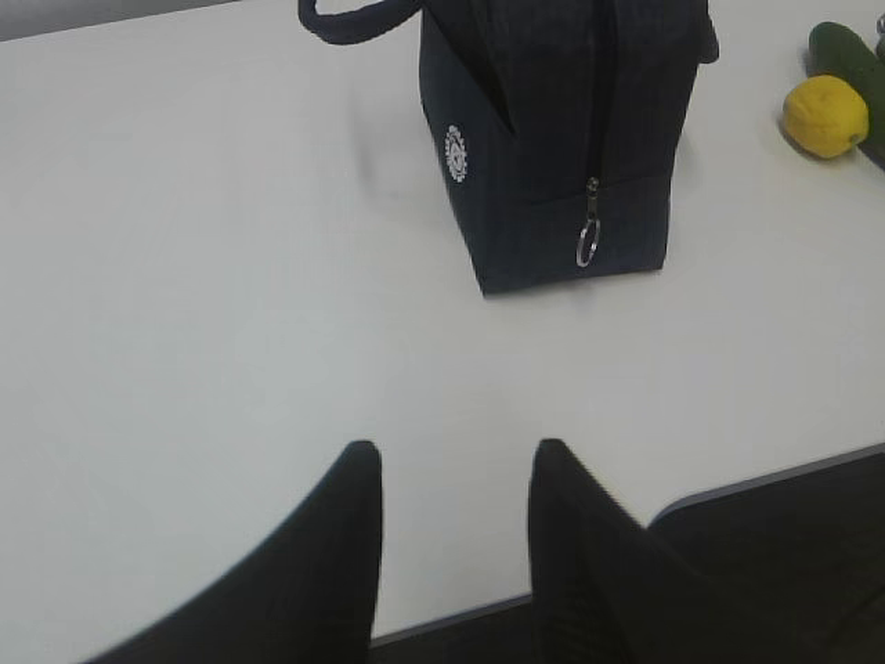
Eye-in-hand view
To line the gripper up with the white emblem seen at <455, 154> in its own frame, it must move 17 mm up.
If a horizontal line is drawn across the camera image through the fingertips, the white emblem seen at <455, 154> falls above it.
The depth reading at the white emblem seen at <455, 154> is 409 mm.
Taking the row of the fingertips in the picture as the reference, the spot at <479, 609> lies below it.
